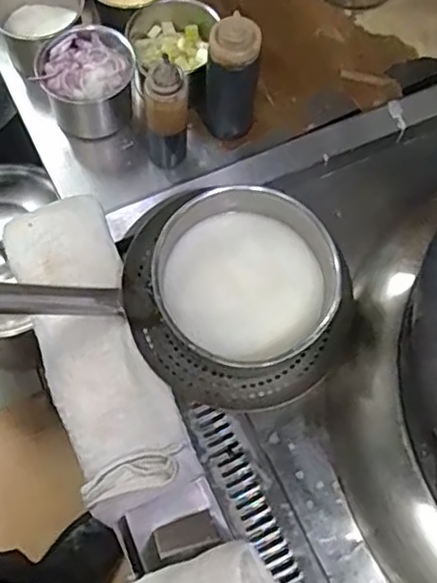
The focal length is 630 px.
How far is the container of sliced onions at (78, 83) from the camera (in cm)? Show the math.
Endpoints: (88, 25), (88, 141)
True span ≈ 14.4 cm
Span in the image = 141 - 25 = 116 px
Depth = focal length · true span / span in the image = 630 · 14.4 / 116 = 78.2 cm
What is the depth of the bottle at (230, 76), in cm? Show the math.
Endpoints: (237, 11), (227, 141)
True span ≈ 15.0 cm
Span in the image = √((237 - 227)² + (141 - 11)²) = 130 px
Depth = focal length · true span / span in the image = 630 · 15.0 / 130 = 72.7 cm
